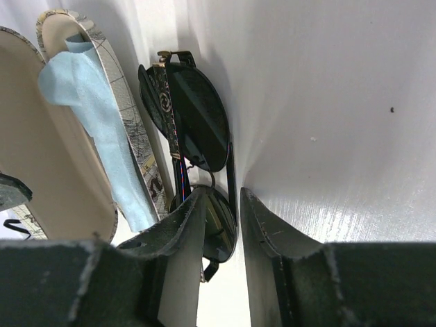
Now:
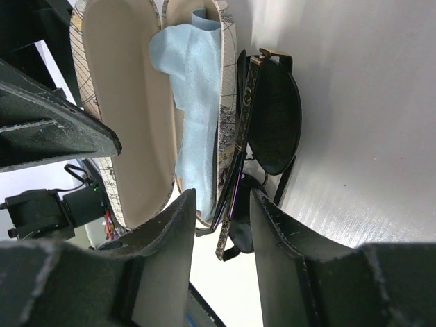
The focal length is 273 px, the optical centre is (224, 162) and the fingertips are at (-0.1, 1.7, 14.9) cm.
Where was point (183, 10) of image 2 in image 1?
[60, 40]
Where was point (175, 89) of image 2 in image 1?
[81, 119]
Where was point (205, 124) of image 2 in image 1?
[115, 143]
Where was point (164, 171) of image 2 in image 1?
[102, 202]
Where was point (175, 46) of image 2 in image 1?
[65, 77]
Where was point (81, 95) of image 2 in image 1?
out of view
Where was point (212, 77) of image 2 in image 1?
[106, 96]
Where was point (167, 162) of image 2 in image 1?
[102, 192]
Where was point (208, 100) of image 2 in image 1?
[110, 118]
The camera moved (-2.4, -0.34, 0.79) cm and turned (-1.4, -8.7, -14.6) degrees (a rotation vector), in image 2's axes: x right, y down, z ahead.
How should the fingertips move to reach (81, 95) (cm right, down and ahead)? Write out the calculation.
In image 1: out of view, so can't triangulate
Estimated depth ≈ 14.3 cm
Right of the camera = (x − centre x) × depth / focal length = (81 − 224) × 14.3 / 273 = -7.5 cm
Down from the camera = (y − centre y) × depth / focal length = (95 − 162) × 14.3 / 273 = -3.5 cm
From the fingertips = (right, down, depth) − fingertips = (-7.5, -3.5, 14.3) − (-0.1, 1.7, 14.9) = (-7.4, -5.2, -0.6) cm
Between the fingers? no
